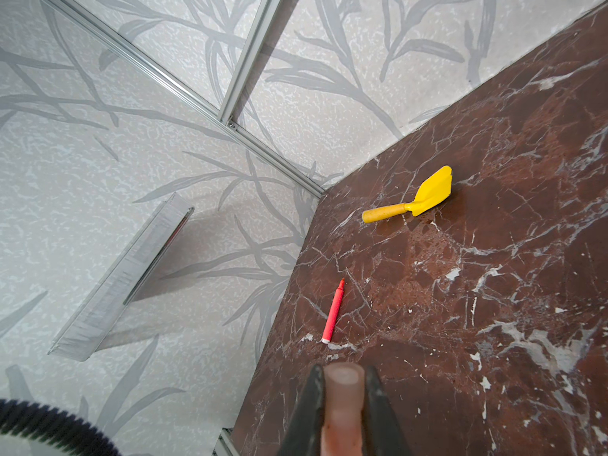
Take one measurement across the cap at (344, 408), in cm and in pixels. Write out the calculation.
True size ~ 1.1 cm
Edges: (324, 408), (362, 409)
Apparent size = sqrt((362 - 324)**2 + (409 - 408)**2) = 38 px
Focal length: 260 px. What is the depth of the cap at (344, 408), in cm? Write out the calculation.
Depth = focal length * true size / apparent size = 260 * 1.1 / 38 = 7.5 cm
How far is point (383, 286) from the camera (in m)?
0.44
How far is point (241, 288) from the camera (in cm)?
76.5
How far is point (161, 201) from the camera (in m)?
0.69
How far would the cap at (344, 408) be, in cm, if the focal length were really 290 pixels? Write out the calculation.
Depth = focal length * true size / apparent size = 290 * 1.1 / 38 = 8.4 cm
